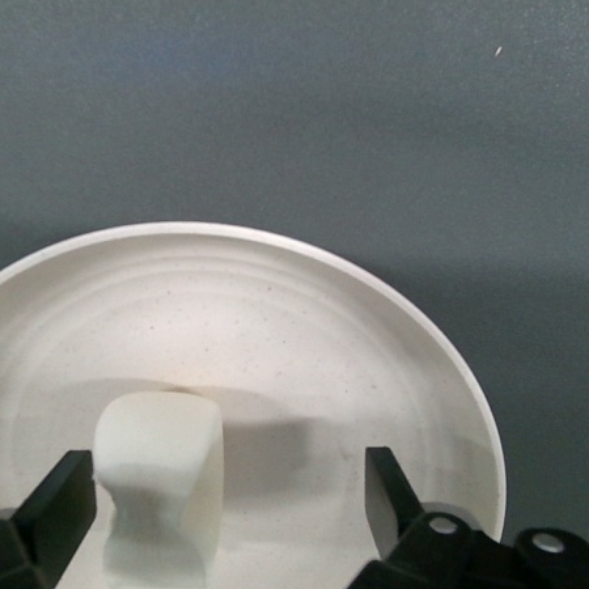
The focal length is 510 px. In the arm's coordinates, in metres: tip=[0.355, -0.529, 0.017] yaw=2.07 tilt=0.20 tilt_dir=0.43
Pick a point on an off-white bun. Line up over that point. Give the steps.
Off-white bun: at (162, 478)
Spot straight below the gripper: (235, 446)
Offset right in the image ≈ -0.017 m
Offset up in the image ≈ 0.016 m (as if seen from straight overhead; perspective puts the point's pixel below the landing spot)
Image right, in the arm's axes = (cos(yaw), sin(yaw)) = (cos(2.07), sin(2.07)) = (-0.479, 0.878)
Image up, in the arm's axes = (-sin(yaw), cos(yaw)) = (-0.878, -0.479)
Move = offset right × image right + offset up × image up = -0.017 × (-0.479, 0.878) + 0.016 × (-0.878, -0.479) = (-0.006, -0.023) m
New position = tip + move = (0.355, -0.529) + (-0.006, -0.023) = (0.349, -0.552) m
Length of the move = √((-0.006)² + (-0.023)²) = 0.024 m
Lined up already (within 0.02 m)? 0.024 ≥ 0.02, so no
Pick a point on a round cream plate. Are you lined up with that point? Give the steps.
Round cream plate: at (233, 301)
Spot straight below the gripper: (235, 446)
Offset right in the image ≈ 0.002 m
Offset up in the image ≈ 0.057 m
Image right, in the arm's axes = (cos(yaw), sin(yaw)) = (cos(2.07), sin(2.07)) = (-0.479, 0.878)
Image up, in the arm's axes = (-sin(yaw), cos(yaw)) = (-0.878, -0.479)
Move = offset right × image right + offset up × image up = 0.002 × (-0.479, 0.878) + 0.057 × (-0.878, -0.479) = (-0.051, -0.026) m
New position = tip + move = (0.355, -0.529) + (-0.051, -0.026) = (0.304, -0.555) m
Length of the move = √((-0.051)² + (-0.026)²) = 0.057 m
Lined up (within 0.02 m)? 0.057 ≥ 0.02, so no
